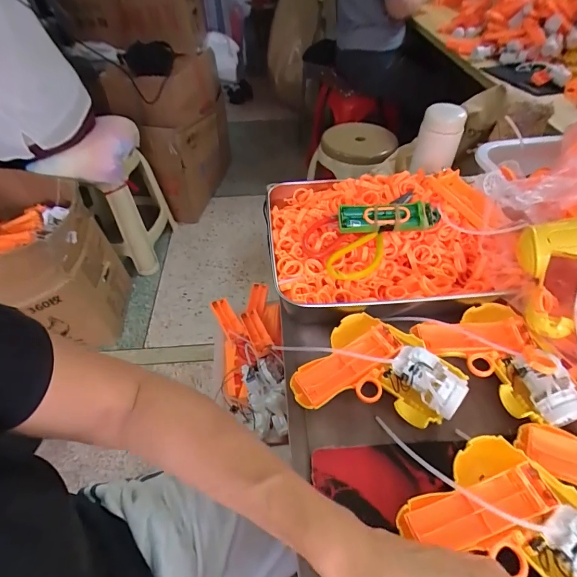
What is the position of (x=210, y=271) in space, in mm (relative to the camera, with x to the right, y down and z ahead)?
(-320, -72, 1501)

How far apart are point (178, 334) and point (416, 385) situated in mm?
1088

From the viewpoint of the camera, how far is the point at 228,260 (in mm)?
1514

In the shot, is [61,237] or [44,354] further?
[61,237]

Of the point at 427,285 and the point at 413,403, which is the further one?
the point at 427,285

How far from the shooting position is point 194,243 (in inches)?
65.00

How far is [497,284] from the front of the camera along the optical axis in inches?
16.33

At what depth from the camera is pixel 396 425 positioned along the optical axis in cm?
35.0

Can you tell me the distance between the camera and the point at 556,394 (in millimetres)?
323

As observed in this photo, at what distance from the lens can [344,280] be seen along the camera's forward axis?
41.6cm

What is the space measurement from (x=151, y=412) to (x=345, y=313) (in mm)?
217

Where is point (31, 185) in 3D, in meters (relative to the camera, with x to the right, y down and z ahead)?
(-0.845, -0.340, 1.200)

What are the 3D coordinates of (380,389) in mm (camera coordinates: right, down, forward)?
(88, 96, 348)

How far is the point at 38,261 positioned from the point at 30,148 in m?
0.384

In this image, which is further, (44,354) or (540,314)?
(540,314)

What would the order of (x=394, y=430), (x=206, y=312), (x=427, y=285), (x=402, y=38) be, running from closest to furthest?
1. (x=394, y=430)
2. (x=427, y=285)
3. (x=206, y=312)
4. (x=402, y=38)

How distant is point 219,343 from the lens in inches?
49.31

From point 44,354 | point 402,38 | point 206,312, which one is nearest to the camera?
point 44,354

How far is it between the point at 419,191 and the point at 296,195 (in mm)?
171

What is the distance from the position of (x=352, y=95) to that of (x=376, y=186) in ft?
4.301

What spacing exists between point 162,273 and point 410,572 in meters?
1.388

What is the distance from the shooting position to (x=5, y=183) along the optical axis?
119.5 cm

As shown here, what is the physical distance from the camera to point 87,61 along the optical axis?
1.560m
